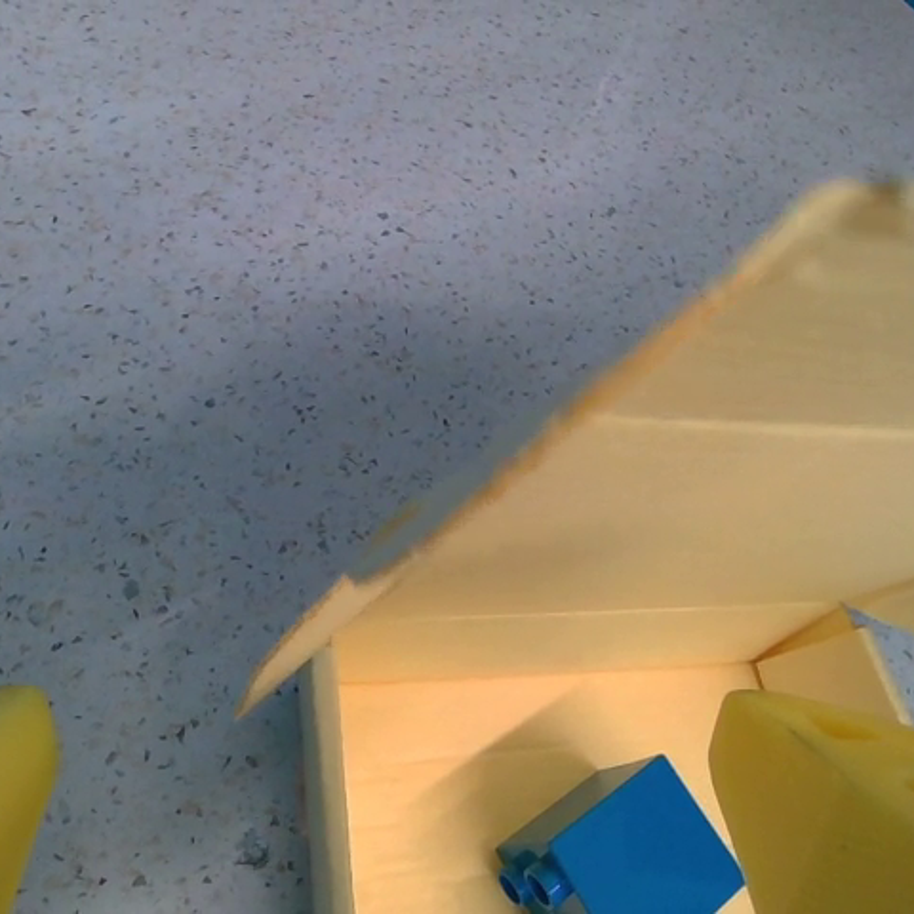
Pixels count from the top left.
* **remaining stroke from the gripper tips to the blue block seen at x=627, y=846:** 4.1 cm.
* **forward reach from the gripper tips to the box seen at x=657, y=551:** 4.8 cm.
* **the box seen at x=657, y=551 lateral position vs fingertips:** 5.1 cm to the right.
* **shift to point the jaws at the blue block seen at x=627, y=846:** 5.6 cm to the right, 8.0 cm down.
